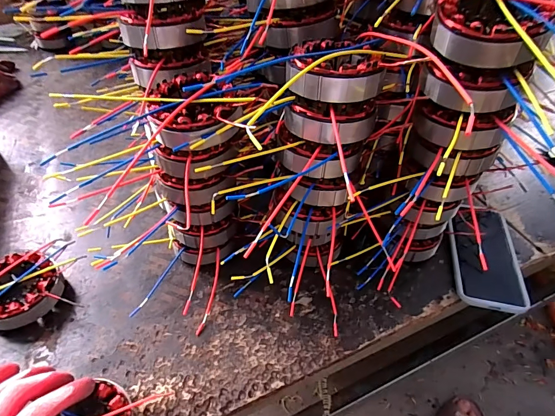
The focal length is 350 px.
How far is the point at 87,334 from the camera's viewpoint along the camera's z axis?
1.291ft

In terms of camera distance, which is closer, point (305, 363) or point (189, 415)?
point (189, 415)

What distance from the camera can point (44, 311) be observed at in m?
0.399

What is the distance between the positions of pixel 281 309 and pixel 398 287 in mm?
154

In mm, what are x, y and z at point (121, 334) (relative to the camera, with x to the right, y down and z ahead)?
(-176, 143, 395)

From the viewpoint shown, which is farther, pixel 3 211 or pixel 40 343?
pixel 3 211

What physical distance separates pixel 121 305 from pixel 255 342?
168 mm

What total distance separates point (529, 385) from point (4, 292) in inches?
43.73

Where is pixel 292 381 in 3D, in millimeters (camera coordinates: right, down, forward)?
(15, 181, 365)

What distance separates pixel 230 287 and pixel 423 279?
0.251 meters

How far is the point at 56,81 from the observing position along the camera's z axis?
0.778m

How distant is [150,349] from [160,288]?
0.074 meters

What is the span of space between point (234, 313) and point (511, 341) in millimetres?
885

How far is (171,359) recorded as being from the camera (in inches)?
14.87

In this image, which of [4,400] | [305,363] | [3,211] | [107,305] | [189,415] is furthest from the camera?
[3,211]

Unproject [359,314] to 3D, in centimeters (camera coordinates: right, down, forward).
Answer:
(9.9, 12.8, 41.9)

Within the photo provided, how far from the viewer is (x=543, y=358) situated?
35.89 inches

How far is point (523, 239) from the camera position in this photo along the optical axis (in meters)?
0.502

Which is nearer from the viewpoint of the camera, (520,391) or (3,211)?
(3,211)

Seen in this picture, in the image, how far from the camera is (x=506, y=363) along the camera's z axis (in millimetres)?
907

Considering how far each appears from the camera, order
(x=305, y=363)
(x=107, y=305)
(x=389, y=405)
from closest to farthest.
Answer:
(x=305, y=363) → (x=107, y=305) → (x=389, y=405)

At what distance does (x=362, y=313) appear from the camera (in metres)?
0.421

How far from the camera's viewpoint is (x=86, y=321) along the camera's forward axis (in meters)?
0.405
